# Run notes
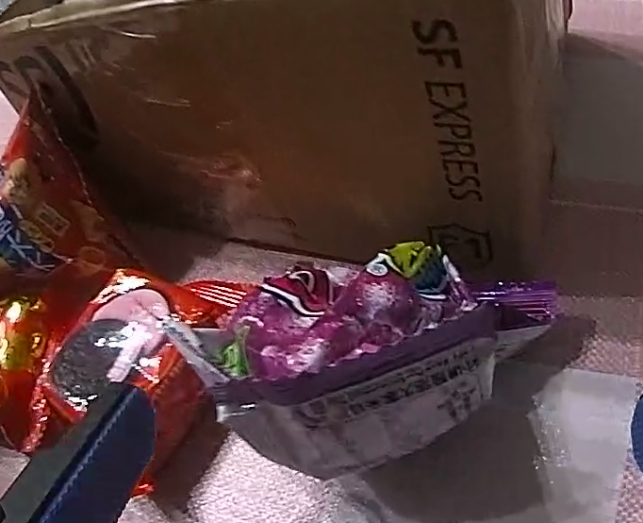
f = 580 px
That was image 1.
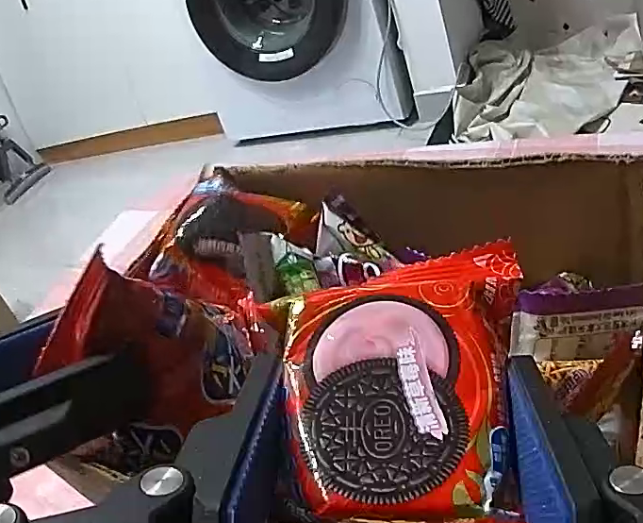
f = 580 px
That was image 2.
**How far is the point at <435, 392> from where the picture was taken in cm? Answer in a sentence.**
From where the picture was taken, the point at <435, 392> is about 10.0 cm away.

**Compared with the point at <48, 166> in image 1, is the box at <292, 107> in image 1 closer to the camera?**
Yes

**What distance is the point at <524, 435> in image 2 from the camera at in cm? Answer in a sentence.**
The point at <524, 435> in image 2 is at a depth of 9.4 cm.

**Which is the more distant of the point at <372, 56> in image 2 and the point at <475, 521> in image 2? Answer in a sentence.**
Between the point at <372, 56> in image 2 and the point at <475, 521> in image 2, the object deeper in the scene is the point at <372, 56> in image 2.

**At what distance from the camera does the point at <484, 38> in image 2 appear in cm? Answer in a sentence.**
From the lens, the point at <484, 38> in image 2 is about 212.6 cm away.

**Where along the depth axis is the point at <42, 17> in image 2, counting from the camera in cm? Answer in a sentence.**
Relative to the camera, the point at <42, 17> in image 2 sits at a depth of 238.9 cm.

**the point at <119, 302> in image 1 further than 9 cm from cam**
Yes

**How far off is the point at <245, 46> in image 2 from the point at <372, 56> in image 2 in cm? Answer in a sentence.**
The distance from the point at <372, 56> in image 2 to the point at <245, 46> in image 2 is 44.9 cm.

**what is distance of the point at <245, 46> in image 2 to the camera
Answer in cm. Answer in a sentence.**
The depth of the point at <245, 46> in image 2 is 192.8 cm.

